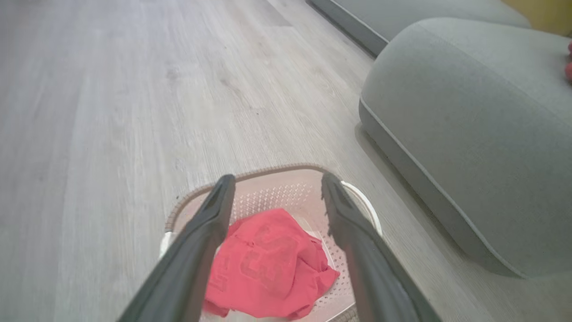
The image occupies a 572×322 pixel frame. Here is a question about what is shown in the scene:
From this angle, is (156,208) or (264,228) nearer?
(264,228)

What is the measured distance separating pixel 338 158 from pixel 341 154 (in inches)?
0.92

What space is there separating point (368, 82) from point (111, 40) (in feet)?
3.162

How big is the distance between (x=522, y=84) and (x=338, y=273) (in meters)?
0.471

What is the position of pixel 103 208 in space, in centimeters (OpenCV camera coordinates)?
(-37.6, 11.3, 44.4)

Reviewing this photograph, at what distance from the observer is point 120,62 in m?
0.751

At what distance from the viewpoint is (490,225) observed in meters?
0.400

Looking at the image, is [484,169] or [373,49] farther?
[373,49]

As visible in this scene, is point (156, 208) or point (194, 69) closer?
point (156, 208)

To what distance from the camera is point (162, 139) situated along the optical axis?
0.580 m

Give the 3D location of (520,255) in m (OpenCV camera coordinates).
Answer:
(0.427, 0.182, 0.366)

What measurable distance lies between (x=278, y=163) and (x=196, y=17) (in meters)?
0.968

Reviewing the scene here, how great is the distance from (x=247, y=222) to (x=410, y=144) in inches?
16.54

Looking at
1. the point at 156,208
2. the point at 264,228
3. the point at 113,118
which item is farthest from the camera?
the point at 113,118

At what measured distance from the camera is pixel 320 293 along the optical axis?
1.285 ft

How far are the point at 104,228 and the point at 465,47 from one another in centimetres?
81.3

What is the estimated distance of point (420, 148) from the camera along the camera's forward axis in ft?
1.650

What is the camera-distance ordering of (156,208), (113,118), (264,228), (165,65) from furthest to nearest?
1. (165,65)
2. (113,118)
3. (156,208)
4. (264,228)

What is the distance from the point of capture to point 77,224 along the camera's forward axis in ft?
1.363

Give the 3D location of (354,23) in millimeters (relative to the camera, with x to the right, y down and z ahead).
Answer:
(382, -712, 1161)

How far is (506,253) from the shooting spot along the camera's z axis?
0.384m

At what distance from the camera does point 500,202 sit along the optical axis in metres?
0.376

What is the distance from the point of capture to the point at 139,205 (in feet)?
1.521
